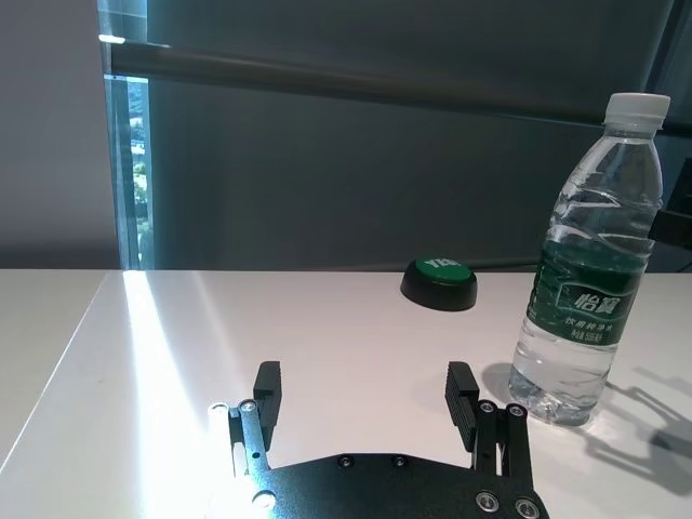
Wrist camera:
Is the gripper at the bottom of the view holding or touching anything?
No, its jaws are open and nothing is between them.
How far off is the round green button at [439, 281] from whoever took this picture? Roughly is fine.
Around 46 centimetres.
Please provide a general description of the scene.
A black two-jawed gripper extends over a glossy white table, on which a round green and black device and a clear bottle with a green label can be seen. Another dark object reaches in from the right edge beside the bottle. Behind the table are dark blinds or panels, with a narrow strip of daylight visible on the left and a bright reflection on the tabletop.
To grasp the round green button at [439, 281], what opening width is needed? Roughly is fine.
My estimate is 8 centimetres.
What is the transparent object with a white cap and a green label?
A plastic water bottle.
